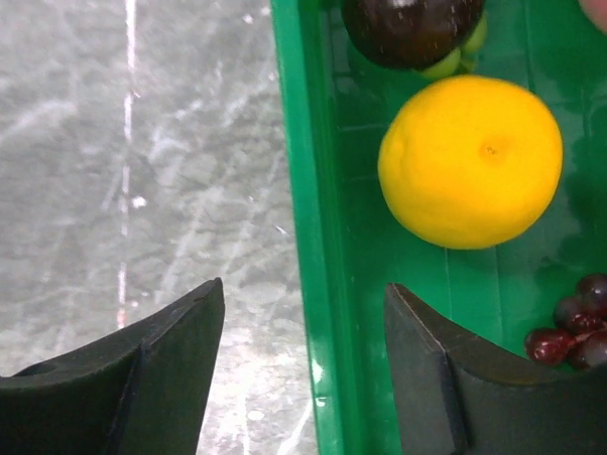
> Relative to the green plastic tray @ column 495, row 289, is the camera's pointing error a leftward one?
yes
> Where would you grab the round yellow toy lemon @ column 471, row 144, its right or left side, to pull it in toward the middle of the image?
left
